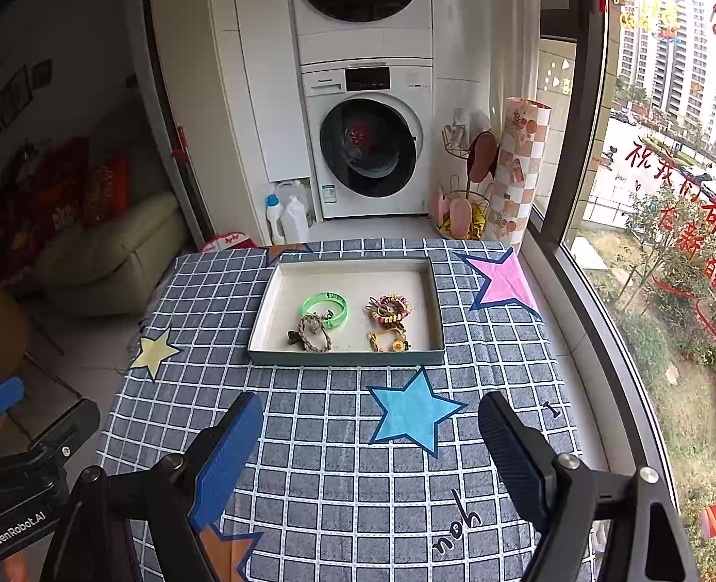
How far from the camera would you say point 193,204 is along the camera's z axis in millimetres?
1316

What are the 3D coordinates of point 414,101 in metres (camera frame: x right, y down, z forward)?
(0.249, -0.876, 1.261)

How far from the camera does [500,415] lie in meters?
0.088

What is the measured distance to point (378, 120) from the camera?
121.6 centimetres

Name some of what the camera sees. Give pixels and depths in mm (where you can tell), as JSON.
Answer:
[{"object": "green band", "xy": [325, 309]}, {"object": "shallow white tray", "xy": [269, 311], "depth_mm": 543}]

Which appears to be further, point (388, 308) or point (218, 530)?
point (388, 308)

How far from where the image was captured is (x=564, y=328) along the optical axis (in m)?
1.109

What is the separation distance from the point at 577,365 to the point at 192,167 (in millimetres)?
1762

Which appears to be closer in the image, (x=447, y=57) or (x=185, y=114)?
(x=185, y=114)

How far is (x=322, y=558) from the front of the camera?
0.264 m

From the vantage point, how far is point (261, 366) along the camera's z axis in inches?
18.44

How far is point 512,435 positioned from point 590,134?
4.172 feet

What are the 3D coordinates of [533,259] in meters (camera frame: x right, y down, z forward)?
(0.848, -0.166, 1.367)

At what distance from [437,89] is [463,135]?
28.4 centimetres

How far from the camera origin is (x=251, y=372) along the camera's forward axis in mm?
462

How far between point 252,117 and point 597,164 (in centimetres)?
152.3

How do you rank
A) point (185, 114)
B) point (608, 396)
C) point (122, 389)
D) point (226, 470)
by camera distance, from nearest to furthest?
1. point (226, 470)
2. point (122, 389)
3. point (608, 396)
4. point (185, 114)

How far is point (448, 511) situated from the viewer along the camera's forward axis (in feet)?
0.964
